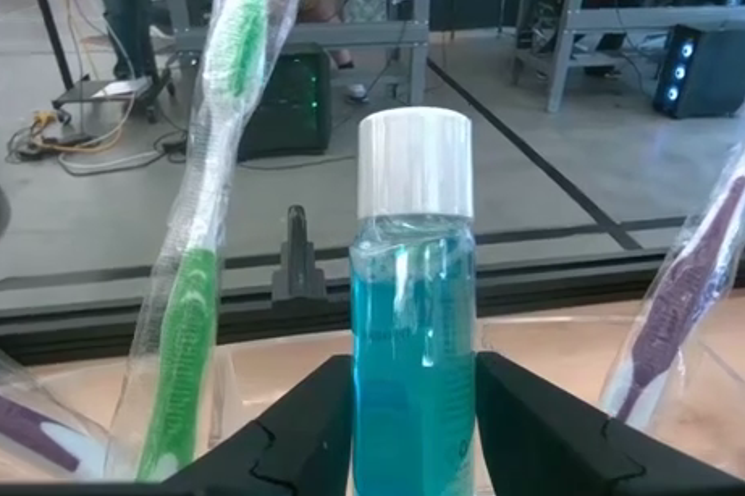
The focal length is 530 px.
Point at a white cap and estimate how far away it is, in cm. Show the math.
Pixel: (416, 139)
Edges: (358, 163), (470, 161)
Size in the image = √((470 - 358)² + (163 - 161)²) = 112 px
Real size ≈ 2.1 cm
Distance = focal length · real size / size in the image = 530 · 2.1 / 112 = 9.9 cm
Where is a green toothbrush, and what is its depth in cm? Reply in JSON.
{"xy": [235, 52], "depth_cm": 12.2}
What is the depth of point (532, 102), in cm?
354.2
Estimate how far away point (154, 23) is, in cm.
315.2
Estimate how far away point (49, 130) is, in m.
3.059
